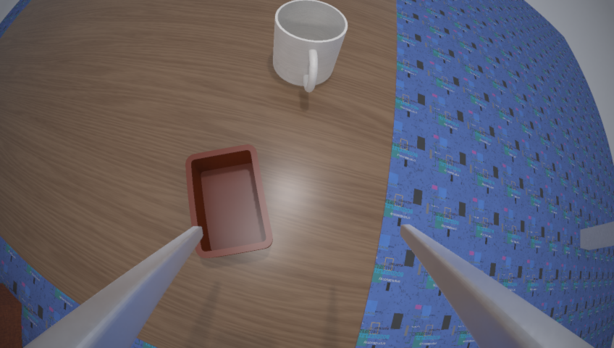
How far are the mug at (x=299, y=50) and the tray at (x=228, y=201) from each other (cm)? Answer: ~19.6 cm
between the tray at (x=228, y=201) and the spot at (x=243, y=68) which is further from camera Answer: The spot at (x=243, y=68) sits farther back.
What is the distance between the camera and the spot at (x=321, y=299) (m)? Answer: Somewhere near 0.262 m.
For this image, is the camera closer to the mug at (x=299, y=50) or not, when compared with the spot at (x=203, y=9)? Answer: Yes
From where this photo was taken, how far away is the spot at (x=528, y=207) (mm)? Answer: The spot at (x=528, y=207) sits about 1123 mm away.
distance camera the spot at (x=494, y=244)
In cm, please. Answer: The depth is 101.7 cm.
